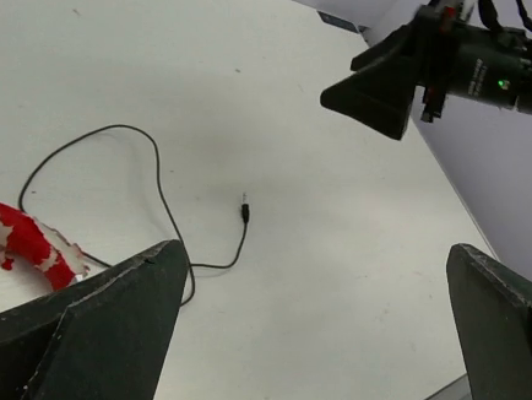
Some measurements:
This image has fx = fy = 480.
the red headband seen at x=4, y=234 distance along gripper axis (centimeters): 11.2
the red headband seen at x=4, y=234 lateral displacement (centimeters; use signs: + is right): -23.0
